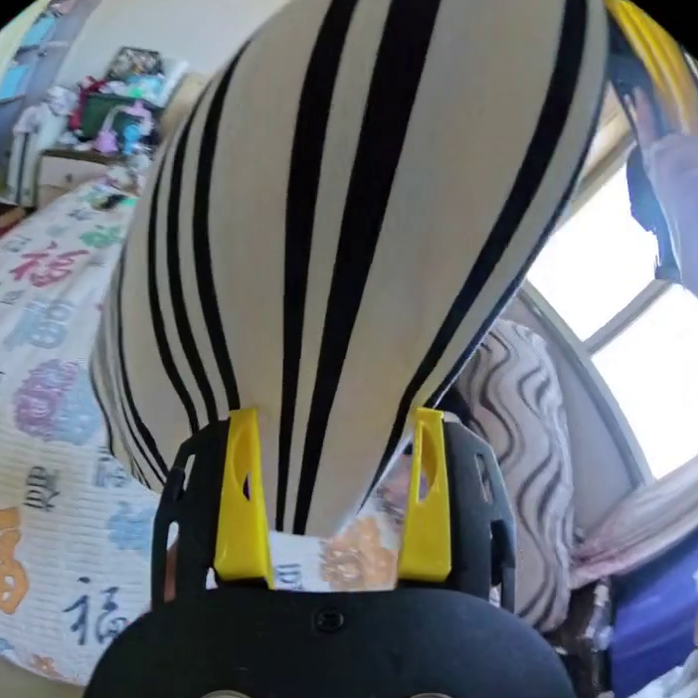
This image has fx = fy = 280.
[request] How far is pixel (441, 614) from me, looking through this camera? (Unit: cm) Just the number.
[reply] 4
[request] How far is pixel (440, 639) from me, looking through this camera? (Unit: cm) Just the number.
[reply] 3
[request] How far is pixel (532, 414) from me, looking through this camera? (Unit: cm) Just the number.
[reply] 99
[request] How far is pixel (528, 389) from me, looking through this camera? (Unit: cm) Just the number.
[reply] 109
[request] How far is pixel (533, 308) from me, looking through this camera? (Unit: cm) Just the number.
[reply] 163
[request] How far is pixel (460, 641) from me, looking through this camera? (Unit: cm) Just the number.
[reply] 3
